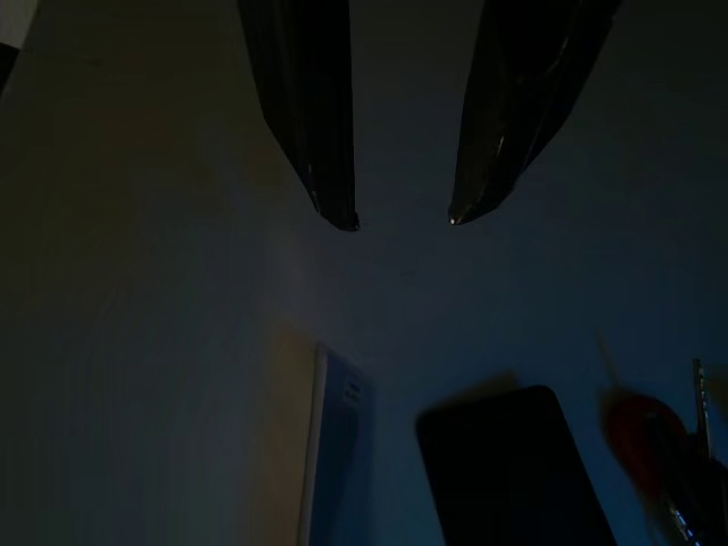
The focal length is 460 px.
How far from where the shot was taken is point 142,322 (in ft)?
0.230

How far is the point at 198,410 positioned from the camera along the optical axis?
0.067 metres

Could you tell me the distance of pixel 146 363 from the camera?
68 millimetres

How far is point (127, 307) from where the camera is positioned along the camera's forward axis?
0.071 meters

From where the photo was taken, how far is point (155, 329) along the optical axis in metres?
0.070

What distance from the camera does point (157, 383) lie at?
0.068m

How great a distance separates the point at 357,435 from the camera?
0.220ft

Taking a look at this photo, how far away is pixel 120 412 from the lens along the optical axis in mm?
66
